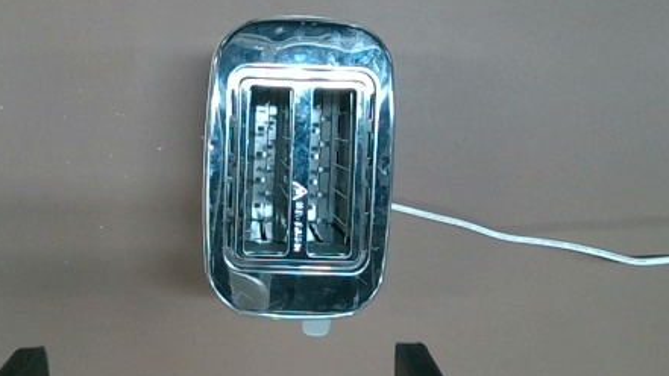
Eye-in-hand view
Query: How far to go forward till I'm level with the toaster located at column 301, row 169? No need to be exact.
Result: around 324 mm
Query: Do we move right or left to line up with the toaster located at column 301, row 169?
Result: right
